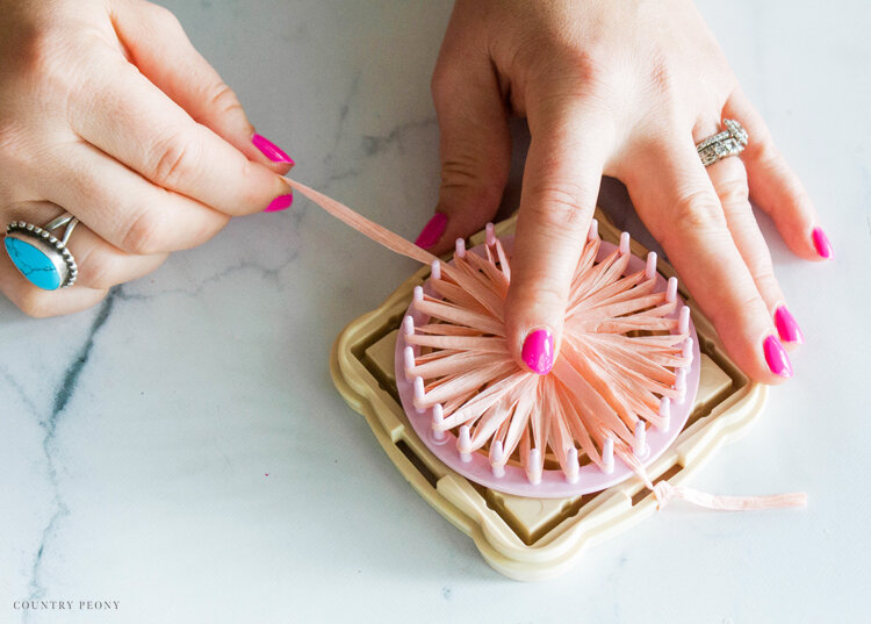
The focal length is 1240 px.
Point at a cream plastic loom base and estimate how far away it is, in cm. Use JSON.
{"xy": [526, 518], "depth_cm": 30.6}
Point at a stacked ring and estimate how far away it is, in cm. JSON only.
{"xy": [722, 143], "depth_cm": 36.4}
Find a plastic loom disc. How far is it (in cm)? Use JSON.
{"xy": [548, 475], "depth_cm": 30.9}
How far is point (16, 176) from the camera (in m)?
0.328
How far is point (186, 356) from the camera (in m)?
0.348
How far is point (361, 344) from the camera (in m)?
0.341
